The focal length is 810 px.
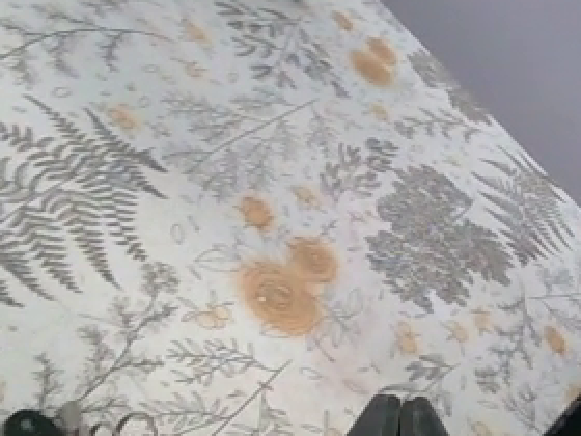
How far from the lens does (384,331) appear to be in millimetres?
423

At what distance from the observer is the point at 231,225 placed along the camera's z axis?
1.367 ft

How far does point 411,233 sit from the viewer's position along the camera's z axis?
0.501 meters

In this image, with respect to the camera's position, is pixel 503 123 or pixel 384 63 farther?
pixel 503 123

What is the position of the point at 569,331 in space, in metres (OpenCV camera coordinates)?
(0.190, 0.076, 0.527)

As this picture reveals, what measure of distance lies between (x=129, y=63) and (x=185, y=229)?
0.116 meters

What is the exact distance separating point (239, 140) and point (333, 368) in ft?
0.496

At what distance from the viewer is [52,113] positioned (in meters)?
0.404

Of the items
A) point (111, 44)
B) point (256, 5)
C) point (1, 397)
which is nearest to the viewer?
point (1, 397)

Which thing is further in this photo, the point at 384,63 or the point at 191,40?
the point at 384,63

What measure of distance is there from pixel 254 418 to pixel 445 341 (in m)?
0.147

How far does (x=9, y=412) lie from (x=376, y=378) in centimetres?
17.5

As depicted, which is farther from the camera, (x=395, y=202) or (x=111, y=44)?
(x=395, y=202)

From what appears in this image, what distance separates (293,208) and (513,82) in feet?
1.151

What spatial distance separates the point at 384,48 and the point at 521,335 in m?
0.280

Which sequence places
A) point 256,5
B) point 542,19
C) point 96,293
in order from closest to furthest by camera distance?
point 96,293 → point 256,5 → point 542,19

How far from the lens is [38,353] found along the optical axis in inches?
12.16

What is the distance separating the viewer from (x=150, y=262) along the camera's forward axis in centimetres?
37.0

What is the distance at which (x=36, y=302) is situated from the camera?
325 mm

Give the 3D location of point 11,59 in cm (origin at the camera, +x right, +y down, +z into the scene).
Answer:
(-13.0, -7.4, 41.5)

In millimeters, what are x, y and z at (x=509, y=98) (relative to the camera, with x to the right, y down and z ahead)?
(198, -108, 724)

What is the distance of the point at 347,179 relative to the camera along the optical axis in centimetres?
50.3

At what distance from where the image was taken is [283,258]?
1.376ft
